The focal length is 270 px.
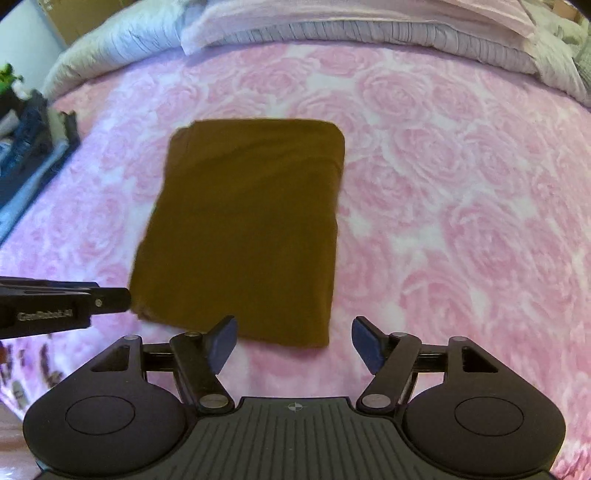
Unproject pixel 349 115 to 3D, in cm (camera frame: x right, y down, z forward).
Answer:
(7.4, -20.3, 36.1)

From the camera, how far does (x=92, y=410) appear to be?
0.139 feet

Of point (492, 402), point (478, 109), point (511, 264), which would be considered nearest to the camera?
point (492, 402)

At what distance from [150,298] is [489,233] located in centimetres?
39.7

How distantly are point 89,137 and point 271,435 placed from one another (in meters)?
0.637

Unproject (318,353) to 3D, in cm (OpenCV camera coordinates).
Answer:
(1.7, 8.8, 23.1)

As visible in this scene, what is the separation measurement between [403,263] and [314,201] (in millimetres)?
115

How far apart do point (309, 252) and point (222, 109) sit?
0.963ft

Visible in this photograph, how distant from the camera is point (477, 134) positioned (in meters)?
0.337

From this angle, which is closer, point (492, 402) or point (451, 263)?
point (492, 402)

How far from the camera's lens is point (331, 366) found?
22.5 cm

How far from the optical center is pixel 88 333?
0.817ft

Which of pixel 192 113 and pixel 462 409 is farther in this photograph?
pixel 192 113

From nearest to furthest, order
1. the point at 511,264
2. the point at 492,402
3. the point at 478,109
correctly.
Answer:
1. the point at 492,402
2. the point at 511,264
3. the point at 478,109

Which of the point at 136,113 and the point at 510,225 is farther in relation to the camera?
the point at 136,113

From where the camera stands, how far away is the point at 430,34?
39.2 centimetres

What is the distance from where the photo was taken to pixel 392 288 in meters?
0.263

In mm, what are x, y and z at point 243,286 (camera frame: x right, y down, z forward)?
(-53, 32, 258)

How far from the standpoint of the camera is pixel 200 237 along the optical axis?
11.02 inches

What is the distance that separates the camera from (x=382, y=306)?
9.98 inches

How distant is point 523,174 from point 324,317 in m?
0.379

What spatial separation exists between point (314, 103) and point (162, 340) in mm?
381

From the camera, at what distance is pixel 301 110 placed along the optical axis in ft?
1.220
